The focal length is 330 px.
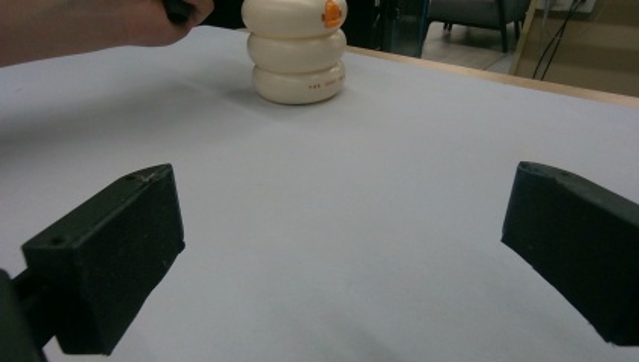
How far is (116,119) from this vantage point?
32.8cm

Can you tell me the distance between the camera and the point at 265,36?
12.11 inches

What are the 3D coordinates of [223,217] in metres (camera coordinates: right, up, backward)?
(-0.060, -0.023, -0.206)

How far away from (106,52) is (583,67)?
148.4 cm

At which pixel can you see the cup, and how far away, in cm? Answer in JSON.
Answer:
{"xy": [297, 50], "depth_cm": 30.6}

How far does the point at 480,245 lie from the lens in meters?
0.180

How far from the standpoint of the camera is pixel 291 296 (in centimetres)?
15.9

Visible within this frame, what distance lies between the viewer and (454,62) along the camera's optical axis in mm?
2723

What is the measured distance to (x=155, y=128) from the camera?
310 millimetres

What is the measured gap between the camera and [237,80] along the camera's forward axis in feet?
1.353

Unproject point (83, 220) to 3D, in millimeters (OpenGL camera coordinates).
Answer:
(-44, -8, -61)

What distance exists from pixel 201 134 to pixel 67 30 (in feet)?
0.421

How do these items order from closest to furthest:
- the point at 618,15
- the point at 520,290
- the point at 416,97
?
the point at 520,290, the point at 416,97, the point at 618,15

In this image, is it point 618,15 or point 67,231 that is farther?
point 618,15

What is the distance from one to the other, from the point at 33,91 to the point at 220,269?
1.323 ft

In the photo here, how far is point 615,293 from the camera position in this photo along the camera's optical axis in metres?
0.066

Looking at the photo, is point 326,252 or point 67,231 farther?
point 326,252
